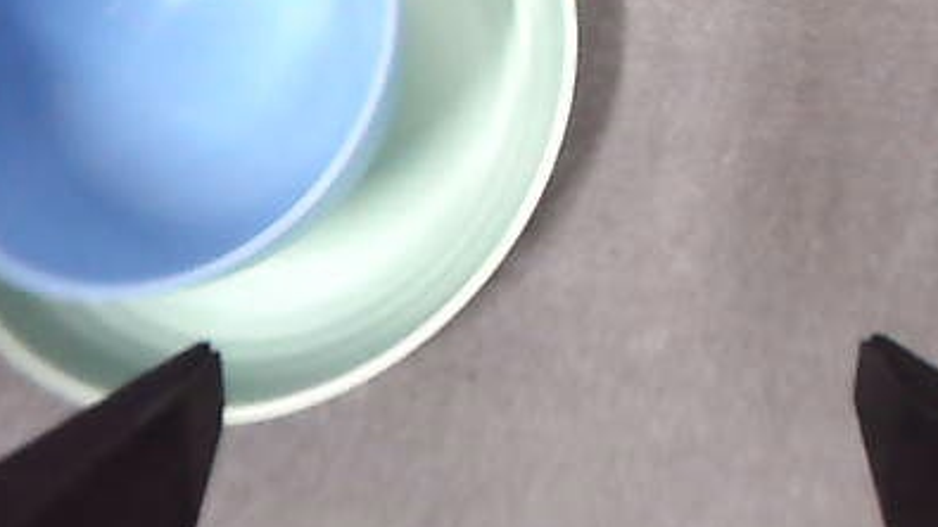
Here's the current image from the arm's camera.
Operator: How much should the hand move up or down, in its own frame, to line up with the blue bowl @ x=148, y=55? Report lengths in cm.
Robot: down 3.2
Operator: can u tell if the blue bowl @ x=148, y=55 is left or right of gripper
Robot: left
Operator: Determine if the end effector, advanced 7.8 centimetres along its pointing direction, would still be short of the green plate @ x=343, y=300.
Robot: Yes.
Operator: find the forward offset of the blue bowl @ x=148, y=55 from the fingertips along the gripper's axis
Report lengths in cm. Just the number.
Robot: 22.0
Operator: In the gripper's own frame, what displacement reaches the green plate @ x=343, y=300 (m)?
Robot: left 0.056, then down 0.086, then forward 0.161
